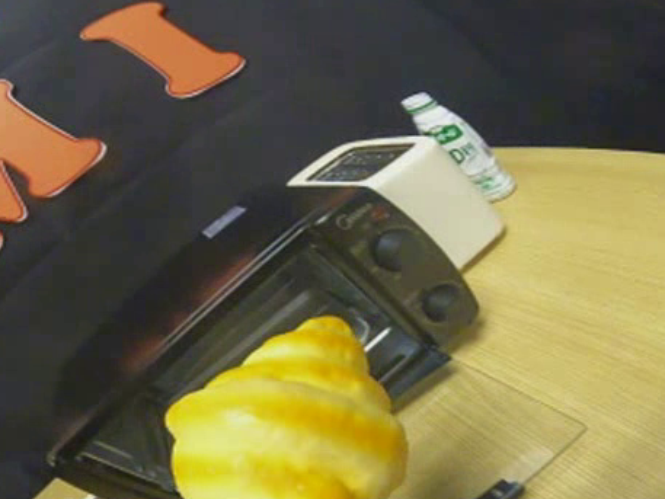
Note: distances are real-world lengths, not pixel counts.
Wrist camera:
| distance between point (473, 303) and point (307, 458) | 282 mm |
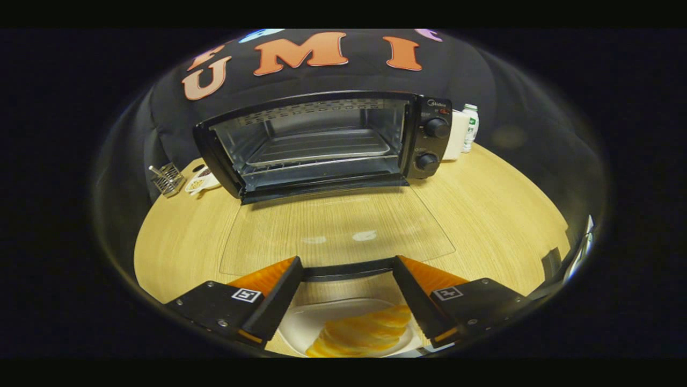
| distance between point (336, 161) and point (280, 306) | 253 mm |
